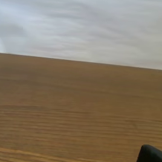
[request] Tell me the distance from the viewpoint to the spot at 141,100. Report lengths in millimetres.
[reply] It's 489 mm away.
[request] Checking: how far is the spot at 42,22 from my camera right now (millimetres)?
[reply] Roughly 581 mm.
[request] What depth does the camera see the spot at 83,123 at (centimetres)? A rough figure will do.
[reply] 38 cm, roughly.
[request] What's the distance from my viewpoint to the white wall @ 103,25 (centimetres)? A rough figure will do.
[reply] 59 cm, roughly.
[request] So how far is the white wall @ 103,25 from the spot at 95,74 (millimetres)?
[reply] Roughly 143 mm in a straight line.
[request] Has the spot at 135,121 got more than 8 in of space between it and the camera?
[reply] Yes.
